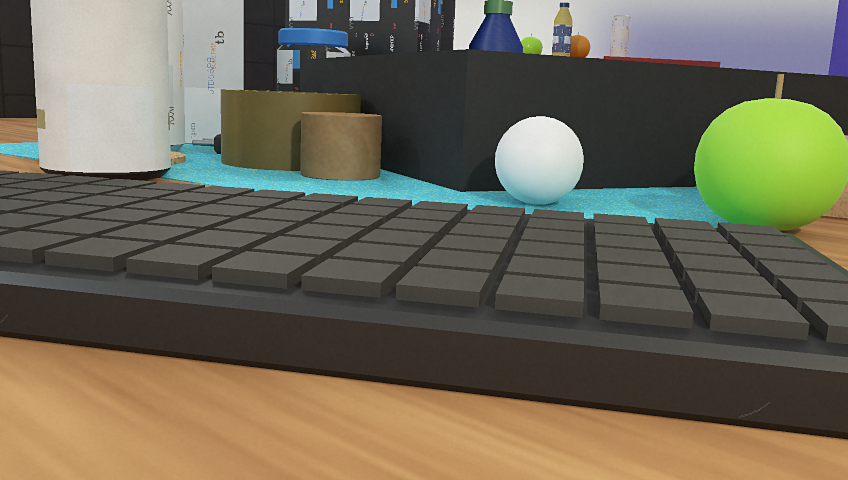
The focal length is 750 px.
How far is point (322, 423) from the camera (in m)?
0.121
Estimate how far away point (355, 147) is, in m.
0.432
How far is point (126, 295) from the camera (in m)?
0.145
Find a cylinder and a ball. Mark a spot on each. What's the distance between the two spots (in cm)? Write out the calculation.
Cylinder: at (340, 146), depth ~ 43.0 cm
Ball: at (539, 160), depth ~ 34.7 cm
Gap across the image ~ 10.2 cm
Depth gap = 43.0 - 34.7 = 8.3 cm
Total distance = sqrt(gap across the image**2 + depth gap**2) = sqrt(10.2**2 + 8.3**2) = 13.2 cm
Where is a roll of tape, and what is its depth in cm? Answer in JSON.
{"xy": [271, 125], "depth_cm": 46.6}
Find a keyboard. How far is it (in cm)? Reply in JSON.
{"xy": [439, 300], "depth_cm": 14.2}
